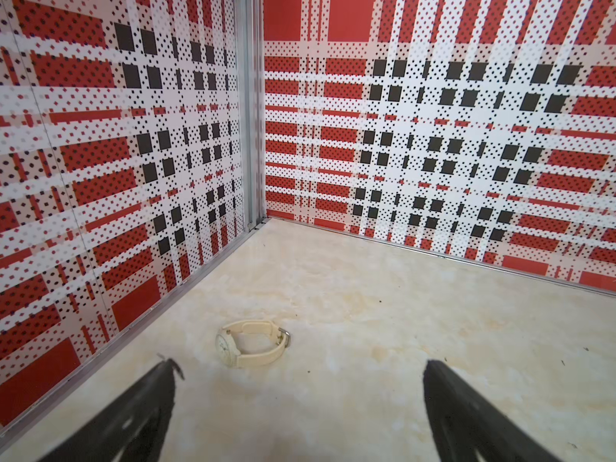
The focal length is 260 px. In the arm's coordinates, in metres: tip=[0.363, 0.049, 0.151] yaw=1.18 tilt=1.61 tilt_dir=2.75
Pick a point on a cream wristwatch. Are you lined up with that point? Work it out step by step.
Cream wristwatch: at (248, 343)
Going straight down, the gripper lands: below the image
Error right in the image ≈ -0.042 m
Error up in the image ≈ 0.139 m
Image right, in the arm's axes = (cos(yaw), sin(yaw)) = (cos(1.18), sin(1.18)) = (0.381, 0.925)
Image up, in the arm's axes = (-sin(yaw), cos(yaw)) = (-0.925, 0.381)
Move = error right × image right + error up × image up = -0.042 × (0.381, 0.925) + 0.139 × (-0.925, 0.381) = (-0.145, 0.014) m
Target = tip + move = (0.363, 0.049) + (-0.145, 0.014) = (0.218, 0.063) m
Length of the move = √((-0.145)² + 0.014²) = 0.146 m
Lined up (within 0.02 m)? 0.146 ≥ 0.02, so no
